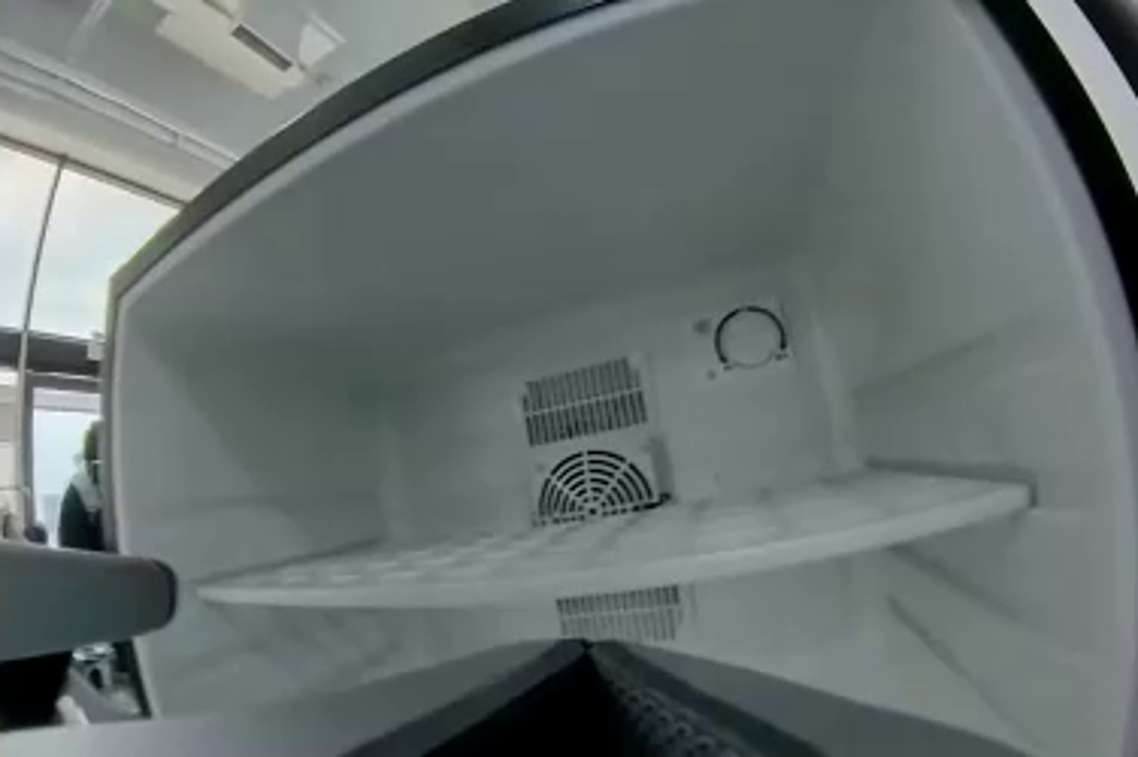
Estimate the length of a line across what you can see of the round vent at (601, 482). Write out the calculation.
Physical span ≈ 7.6 cm
Edge pixels: (539, 491), (647, 476)
Apparent span = sqrt((647 - 539)^2 + (491 - 476)^2) = 109 px
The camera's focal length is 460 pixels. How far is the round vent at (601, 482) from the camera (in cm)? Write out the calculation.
Depth = focal length * physical span / apparent span = 460 * 7.6 / 109 = 32.1 cm
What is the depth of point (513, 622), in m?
0.327
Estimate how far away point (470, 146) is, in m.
0.146
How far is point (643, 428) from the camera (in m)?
0.306
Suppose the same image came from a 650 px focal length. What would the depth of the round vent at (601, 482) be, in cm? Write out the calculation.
Depth = focal length * physical span / apparent span = 650 * 7.6 / 109 = 45.3 cm
